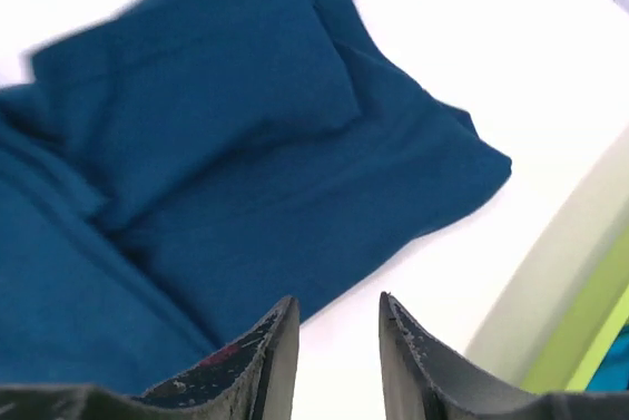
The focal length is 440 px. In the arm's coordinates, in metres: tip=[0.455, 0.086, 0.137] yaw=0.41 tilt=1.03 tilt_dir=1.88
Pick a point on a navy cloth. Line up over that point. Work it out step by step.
Navy cloth: at (215, 154)
Going straight down, the gripper lands at: (312, 308)
Error right in the image ≈ -0.059 m
Error up in the image ≈ 0.089 m
Image right, in the arm's axes = (cos(yaw), sin(yaw)) = (cos(0.41), sin(0.41)) = (0.917, 0.399)
Image up, in the arm's axes = (-sin(yaw), cos(yaw)) = (-0.399, 0.917)
Move = error right × image right + error up × image up = -0.059 × (0.917, 0.399) + 0.089 × (-0.399, 0.917) = (-0.090, 0.058) m
Goal = tip + move = (0.455, 0.086) + (-0.090, 0.058) = (0.365, 0.144) m
Length of the move = √((-0.090)² + 0.058²) = 0.107 m
Lined up to begin with (within 0.02 m)? 0.107 ≥ 0.02, so no
